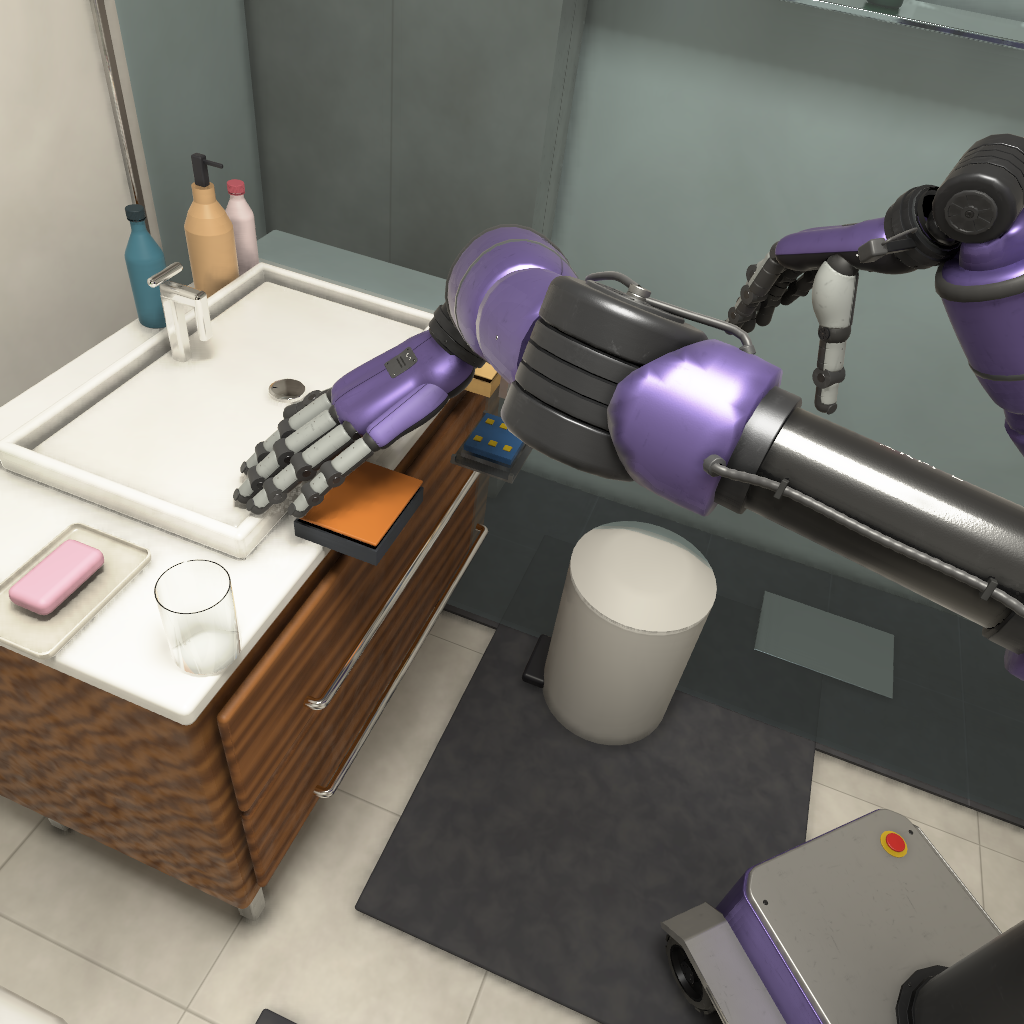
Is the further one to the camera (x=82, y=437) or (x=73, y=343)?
(x=73, y=343)

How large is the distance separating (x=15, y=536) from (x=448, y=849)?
3.273 feet

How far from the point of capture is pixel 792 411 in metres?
0.50

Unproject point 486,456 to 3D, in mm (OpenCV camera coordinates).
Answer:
(-38, -83, 1201)

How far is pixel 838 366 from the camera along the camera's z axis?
40.86 inches

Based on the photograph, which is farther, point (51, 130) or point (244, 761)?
point (51, 130)

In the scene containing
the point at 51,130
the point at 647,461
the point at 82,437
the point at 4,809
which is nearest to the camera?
the point at 647,461

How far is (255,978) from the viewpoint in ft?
4.62

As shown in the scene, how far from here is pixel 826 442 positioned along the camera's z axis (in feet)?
1.59

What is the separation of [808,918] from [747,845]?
0.37m

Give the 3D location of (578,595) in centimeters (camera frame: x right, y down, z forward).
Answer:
(13.1, 16.5, 158.3)

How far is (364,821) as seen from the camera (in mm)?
1632

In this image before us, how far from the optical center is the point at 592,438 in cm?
52.1

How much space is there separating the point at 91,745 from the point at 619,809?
3.447 ft

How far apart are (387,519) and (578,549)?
0.67 meters

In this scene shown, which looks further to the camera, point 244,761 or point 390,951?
point 390,951

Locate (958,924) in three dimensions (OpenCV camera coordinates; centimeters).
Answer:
(74.0, 68.4, 133.2)

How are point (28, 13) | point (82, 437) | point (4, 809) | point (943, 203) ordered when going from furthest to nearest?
point (4, 809)
point (28, 13)
point (82, 437)
point (943, 203)

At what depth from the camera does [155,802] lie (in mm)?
1130

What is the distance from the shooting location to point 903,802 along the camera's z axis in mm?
1804

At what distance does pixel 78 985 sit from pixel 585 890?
2.972 feet

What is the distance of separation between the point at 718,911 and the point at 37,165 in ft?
5.73

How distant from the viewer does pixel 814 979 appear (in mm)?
1238
